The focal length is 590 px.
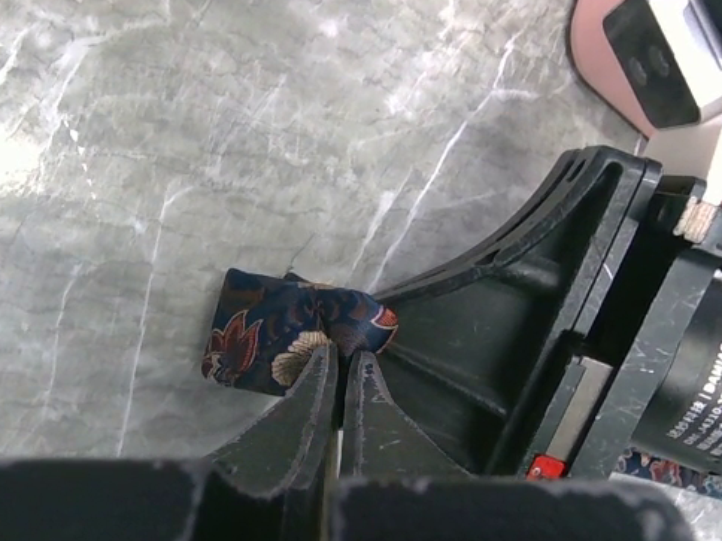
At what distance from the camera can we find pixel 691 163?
0.522ft

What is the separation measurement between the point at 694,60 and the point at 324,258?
13.0 centimetres

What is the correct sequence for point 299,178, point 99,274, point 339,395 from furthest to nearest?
point 299,178, point 99,274, point 339,395

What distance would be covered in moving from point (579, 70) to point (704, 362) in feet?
0.594

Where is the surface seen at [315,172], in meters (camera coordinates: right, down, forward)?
(-0.016, -0.035, 0.212)

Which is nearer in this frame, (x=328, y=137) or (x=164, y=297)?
(x=164, y=297)

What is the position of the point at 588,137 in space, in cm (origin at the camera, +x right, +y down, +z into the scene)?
(11.5, -6.7, 29.5)

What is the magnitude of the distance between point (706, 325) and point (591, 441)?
0.144 ft

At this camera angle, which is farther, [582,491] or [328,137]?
[328,137]

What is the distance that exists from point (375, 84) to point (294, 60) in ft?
0.112

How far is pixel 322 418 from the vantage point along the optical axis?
0.097 meters

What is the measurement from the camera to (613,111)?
30.5cm

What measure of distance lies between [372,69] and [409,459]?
0.175 meters

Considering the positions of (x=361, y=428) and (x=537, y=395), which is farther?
(x=537, y=395)

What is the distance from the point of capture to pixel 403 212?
23.4 cm

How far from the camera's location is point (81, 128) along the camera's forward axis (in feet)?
0.558

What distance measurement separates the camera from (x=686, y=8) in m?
0.154

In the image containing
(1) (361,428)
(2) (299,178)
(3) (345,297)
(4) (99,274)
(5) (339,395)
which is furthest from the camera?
(2) (299,178)

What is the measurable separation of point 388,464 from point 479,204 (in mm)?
193

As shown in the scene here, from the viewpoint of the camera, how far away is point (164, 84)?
0.598 feet

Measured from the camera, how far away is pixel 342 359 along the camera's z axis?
15.0 centimetres

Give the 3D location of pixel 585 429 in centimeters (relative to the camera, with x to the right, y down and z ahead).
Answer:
(5.8, 4.1, 14.7)

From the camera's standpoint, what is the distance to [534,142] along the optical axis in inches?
10.79
